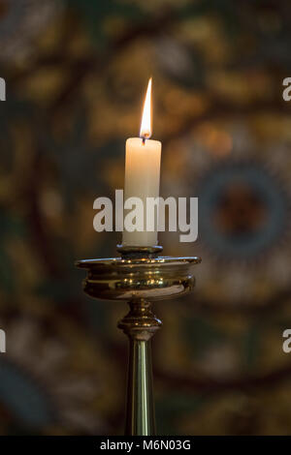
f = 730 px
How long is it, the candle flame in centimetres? 4.4
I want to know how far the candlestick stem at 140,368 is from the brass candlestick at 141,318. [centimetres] 3.5
